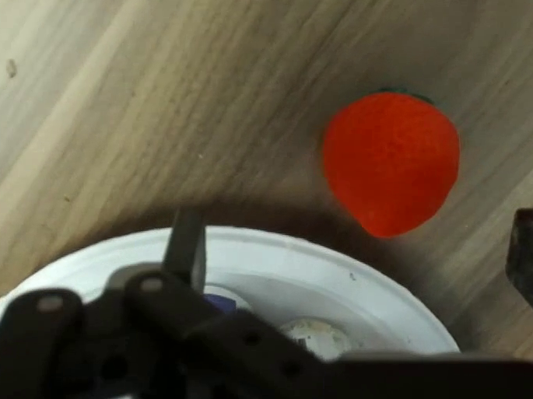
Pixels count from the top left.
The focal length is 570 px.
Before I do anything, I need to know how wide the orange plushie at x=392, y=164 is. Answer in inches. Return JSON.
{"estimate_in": 1.7}
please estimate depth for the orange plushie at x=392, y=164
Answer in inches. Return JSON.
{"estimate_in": 6.8}
